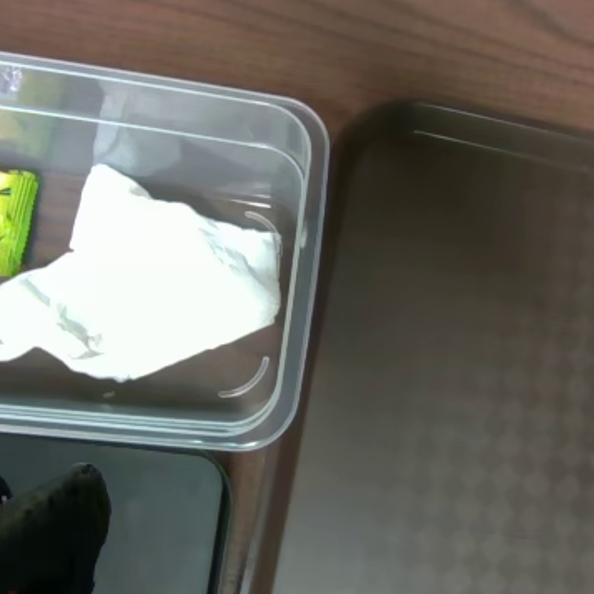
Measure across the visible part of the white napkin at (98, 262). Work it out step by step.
Actual size ≈ 10.3 cm
Endpoints: (85, 372), (111, 168)
Size in the image = sqrt((111 - 85)^2 + (372 - 168)^2) = 206 px
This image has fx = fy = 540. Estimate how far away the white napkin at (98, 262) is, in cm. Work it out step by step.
Depth = focal length * actual size / size in the image = 540 * 10.3 / 206 = 27.0 cm
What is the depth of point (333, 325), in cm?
28.9
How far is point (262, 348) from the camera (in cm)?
28.3
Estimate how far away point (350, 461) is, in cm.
27.7
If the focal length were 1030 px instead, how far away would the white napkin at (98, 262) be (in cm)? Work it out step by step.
Depth = focal length * actual size / size in the image = 1030 * 10.3 / 206 = 51.5 cm
